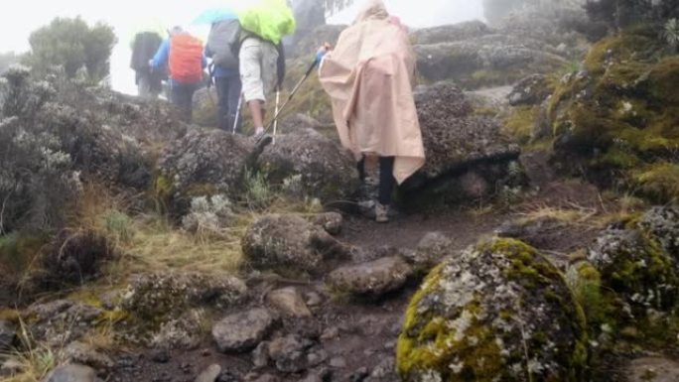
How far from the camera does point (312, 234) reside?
523cm

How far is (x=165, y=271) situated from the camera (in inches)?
183

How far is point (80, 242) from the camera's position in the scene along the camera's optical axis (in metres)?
4.83

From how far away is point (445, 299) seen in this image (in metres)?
2.92

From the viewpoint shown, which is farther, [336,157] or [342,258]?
[336,157]

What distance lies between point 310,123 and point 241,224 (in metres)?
3.77

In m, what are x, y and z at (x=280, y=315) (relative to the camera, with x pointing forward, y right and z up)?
(4.32, -0.42, -0.89)

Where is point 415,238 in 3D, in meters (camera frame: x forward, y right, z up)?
(5.88, 0.74, -0.47)

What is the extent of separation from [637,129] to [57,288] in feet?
18.4

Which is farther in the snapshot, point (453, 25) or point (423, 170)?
point (453, 25)

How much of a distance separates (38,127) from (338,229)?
352cm

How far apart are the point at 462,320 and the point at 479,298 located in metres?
0.15

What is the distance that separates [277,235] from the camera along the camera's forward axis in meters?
5.12

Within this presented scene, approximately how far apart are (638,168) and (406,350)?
13.0ft

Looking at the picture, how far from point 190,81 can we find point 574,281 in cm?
917

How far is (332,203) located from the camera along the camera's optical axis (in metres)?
6.62

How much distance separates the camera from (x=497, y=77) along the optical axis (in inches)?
503

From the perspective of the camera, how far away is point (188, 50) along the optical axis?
10883 millimetres

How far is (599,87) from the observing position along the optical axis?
6.59 m

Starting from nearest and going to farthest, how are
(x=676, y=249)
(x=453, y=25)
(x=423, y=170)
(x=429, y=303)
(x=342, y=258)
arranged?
(x=429, y=303) → (x=676, y=249) → (x=342, y=258) → (x=423, y=170) → (x=453, y=25)

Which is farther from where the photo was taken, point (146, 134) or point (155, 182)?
point (146, 134)

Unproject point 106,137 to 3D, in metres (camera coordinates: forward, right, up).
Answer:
(7.19, -2.78, 0.64)

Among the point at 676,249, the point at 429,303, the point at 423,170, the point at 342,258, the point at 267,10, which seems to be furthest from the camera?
the point at 267,10
